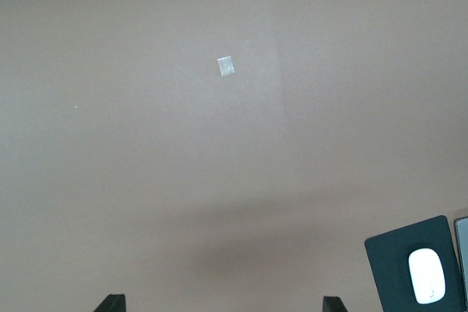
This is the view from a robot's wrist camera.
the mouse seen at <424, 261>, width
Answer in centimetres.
It measures about 6.0 centimeters.
